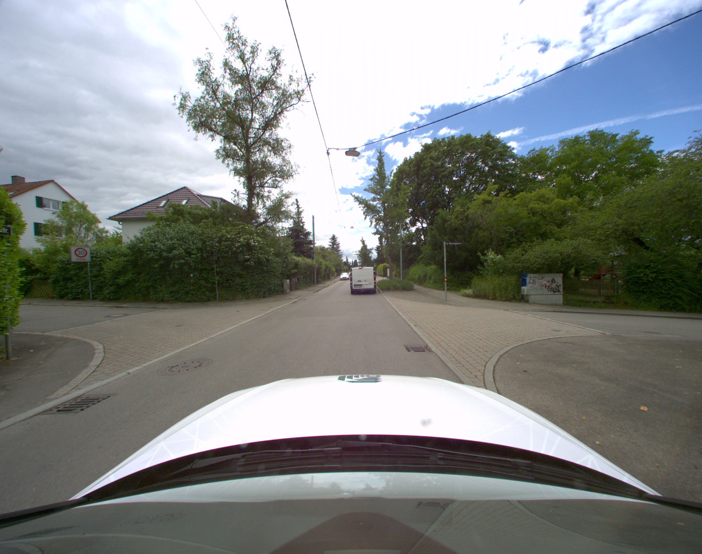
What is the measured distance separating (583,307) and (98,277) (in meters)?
26.4

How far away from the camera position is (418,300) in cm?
1480

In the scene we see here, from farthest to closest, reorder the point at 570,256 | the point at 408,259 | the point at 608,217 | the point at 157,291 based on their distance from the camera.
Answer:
1. the point at 408,259
2. the point at 608,217
3. the point at 157,291
4. the point at 570,256

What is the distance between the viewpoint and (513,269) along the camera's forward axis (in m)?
14.7

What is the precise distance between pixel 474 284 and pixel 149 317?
16137mm

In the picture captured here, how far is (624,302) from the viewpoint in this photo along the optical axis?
15.5 meters

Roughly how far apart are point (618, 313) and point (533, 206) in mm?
9140

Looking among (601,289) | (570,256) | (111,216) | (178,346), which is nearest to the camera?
(178,346)

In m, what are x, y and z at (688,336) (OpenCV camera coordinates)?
(9.18, 1.67, 7.24)

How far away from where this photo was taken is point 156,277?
14.5 meters

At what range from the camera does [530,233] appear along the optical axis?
1984 centimetres

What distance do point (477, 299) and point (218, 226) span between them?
1666cm

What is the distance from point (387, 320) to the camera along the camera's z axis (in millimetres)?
8522

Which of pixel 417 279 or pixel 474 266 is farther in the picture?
pixel 417 279

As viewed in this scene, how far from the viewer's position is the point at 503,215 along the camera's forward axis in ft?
70.8

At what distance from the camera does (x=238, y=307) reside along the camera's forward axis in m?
13.1

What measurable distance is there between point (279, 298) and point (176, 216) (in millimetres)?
7939

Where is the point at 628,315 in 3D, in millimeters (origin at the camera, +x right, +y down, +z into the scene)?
(12585, 1834, 12110)

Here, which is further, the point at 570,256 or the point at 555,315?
the point at 570,256

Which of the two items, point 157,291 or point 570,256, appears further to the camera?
point 157,291

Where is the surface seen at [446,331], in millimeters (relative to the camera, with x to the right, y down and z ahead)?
(2462, 1494, 7115)

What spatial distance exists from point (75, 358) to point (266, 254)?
1211 centimetres

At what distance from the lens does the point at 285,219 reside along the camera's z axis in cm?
1879
